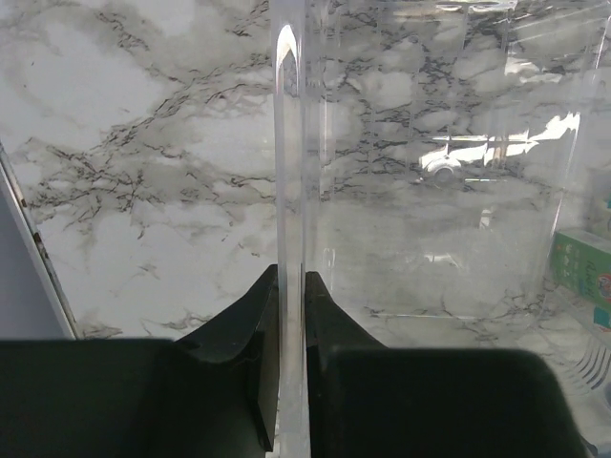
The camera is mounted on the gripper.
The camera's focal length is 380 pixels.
Query: Which is closer: point (262, 118), point (537, 381)?
Result: point (537, 381)
Query: Estimate the distance from the camera to point (522, 107).
Result: 8.6 inches
Query: How far is point (91, 219) from me, looking through this camera?
Result: 11.4 inches
Query: At what distance from the camera does point (505, 180) appear?
Result: 9.0 inches
Query: Please report the distance between the lens and point (284, 65).
Result: 9.0 inches
Query: From where this photo was taken, how far away is point (194, 31)?
Result: 9.4 inches
